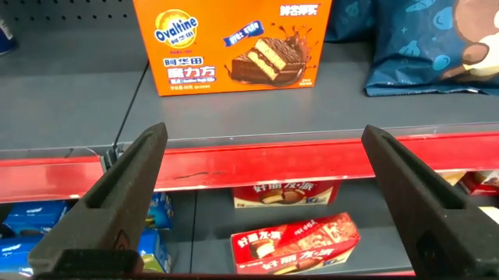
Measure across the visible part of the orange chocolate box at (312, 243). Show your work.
Physical size ≈ 23.6 cm
Edge pixels: (235, 259), (359, 235)
Apparent size = sqrt((359 - 235)^2 + (259 - 235)^2) = 126 px
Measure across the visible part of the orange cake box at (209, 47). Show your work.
Physical size ≈ 18.0 cm
Edge pixels: (146, 47), (321, 47)
Apparent size = 321 - 146 = 175 px
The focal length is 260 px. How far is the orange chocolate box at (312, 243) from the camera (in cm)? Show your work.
Depth = focal length * physical size / apparent size = 260 * 23.6 / 126 = 48.7 cm
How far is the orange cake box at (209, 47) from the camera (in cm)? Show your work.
Depth = focal length * physical size / apparent size = 260 * 18.0 / 175 = 26.7 cm
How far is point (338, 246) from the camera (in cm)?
48.6
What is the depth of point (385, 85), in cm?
28.0
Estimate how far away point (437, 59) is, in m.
0.255
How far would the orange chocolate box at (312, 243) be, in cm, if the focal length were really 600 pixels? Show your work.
Depth = focal length * physical size / apparent size = 600 * 23.6 / 126 = 112.4 cm
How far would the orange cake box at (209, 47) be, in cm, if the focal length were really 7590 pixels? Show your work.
Depth = focal length * physical size / apparent size = 7590 * 18.0 / 175 = 780.7 cm
